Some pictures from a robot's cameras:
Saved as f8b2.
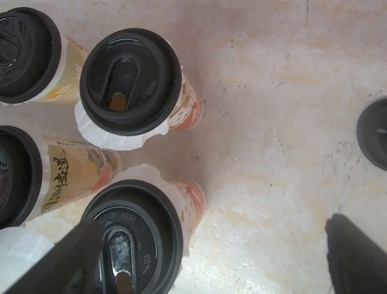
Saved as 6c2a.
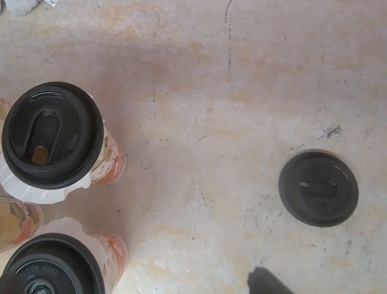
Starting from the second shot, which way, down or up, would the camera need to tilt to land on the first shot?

down

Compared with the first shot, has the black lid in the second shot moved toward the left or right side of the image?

left

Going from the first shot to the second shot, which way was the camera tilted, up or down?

up

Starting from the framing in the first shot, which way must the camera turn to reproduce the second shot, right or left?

right

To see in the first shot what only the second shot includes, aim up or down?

up

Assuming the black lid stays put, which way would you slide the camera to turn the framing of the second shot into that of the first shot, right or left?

left

